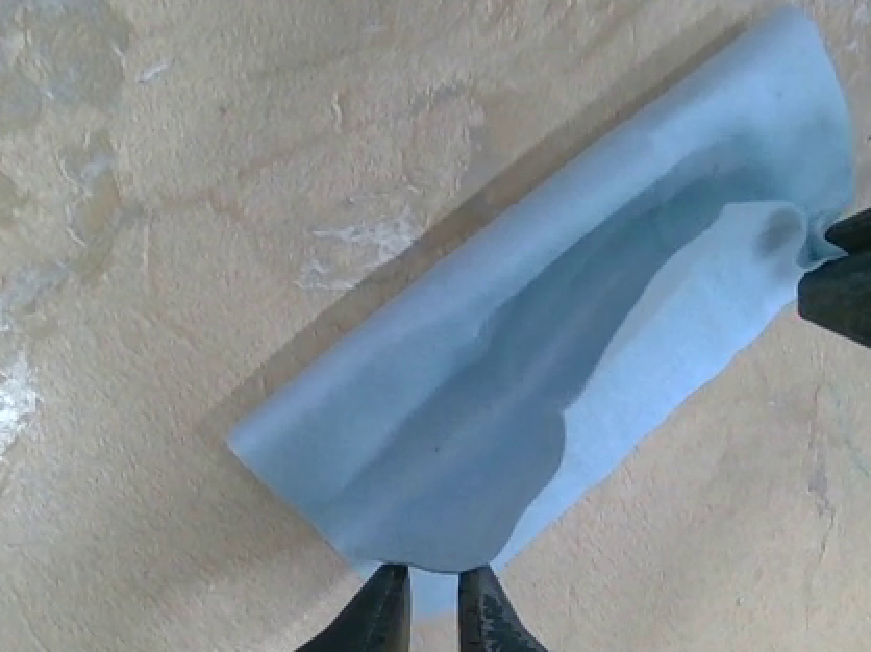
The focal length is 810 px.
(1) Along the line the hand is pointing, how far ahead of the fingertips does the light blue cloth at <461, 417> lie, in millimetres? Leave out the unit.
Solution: 31
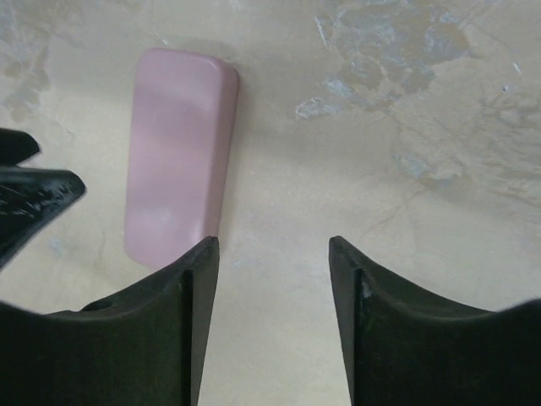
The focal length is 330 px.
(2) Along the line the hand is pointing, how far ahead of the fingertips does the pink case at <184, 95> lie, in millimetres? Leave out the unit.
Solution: 120
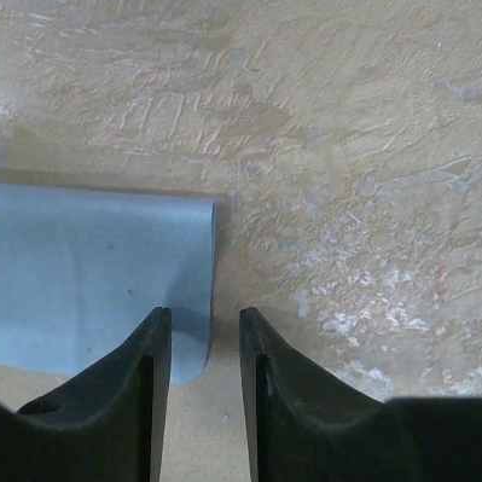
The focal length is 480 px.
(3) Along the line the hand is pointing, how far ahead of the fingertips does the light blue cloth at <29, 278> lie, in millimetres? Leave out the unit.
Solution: 12
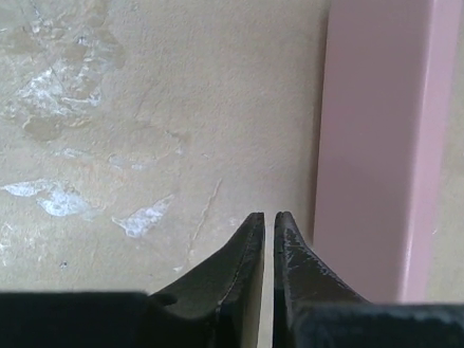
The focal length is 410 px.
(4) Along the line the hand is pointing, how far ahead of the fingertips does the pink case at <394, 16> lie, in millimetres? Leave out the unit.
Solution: 67
